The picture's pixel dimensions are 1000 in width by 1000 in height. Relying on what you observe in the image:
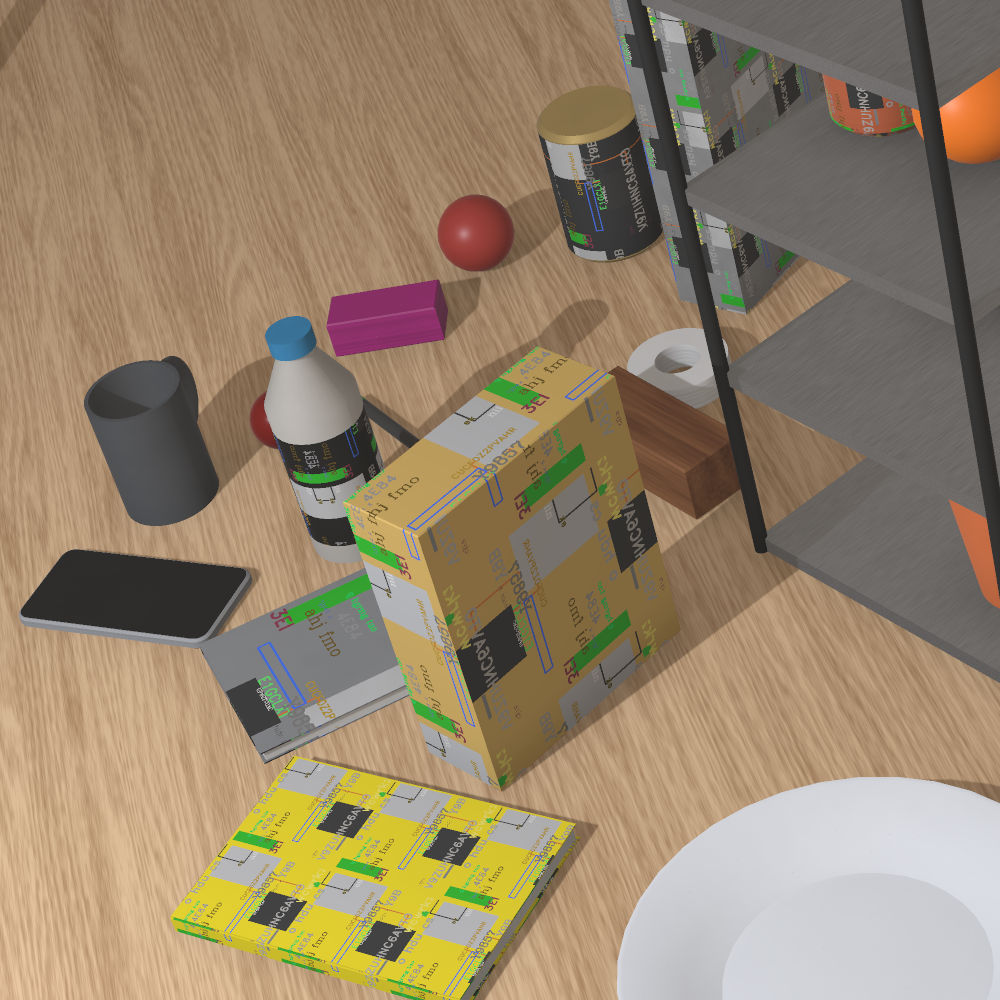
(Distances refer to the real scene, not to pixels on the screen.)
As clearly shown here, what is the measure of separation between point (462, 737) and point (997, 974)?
35.3cm

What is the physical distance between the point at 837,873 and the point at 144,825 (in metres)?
0.431

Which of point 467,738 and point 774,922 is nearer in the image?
point 774,922

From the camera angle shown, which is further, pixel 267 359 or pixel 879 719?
pixel 267 359

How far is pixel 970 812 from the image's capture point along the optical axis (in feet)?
4.930

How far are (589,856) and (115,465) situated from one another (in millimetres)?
498

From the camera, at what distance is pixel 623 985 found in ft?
4.791

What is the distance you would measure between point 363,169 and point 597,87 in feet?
0.905

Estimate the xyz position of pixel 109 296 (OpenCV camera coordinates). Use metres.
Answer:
(-0.303, -0.158, 2.162)

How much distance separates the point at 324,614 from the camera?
5.847 feet

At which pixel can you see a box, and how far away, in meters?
(516, 565), 1.576 meters

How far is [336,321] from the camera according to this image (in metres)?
2.005

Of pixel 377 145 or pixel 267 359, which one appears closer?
pixel 267 359

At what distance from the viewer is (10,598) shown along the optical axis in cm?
188.9

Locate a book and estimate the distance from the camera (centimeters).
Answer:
[377, 881], 158.1 centimeters

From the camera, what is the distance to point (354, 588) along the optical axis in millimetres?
1795

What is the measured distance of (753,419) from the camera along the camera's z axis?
1850 mm

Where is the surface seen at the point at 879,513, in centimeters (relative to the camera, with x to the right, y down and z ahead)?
(23.5, 0.8, 173.0)

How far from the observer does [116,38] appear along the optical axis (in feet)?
8.207
